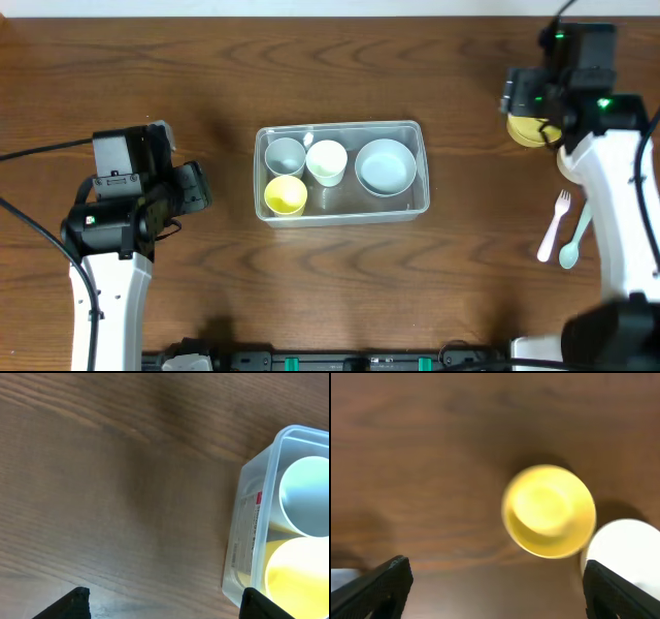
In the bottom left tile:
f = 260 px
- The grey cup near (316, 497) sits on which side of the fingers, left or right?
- From what I can see, right.
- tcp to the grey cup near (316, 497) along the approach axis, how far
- Approx. 16.3 centimetres.
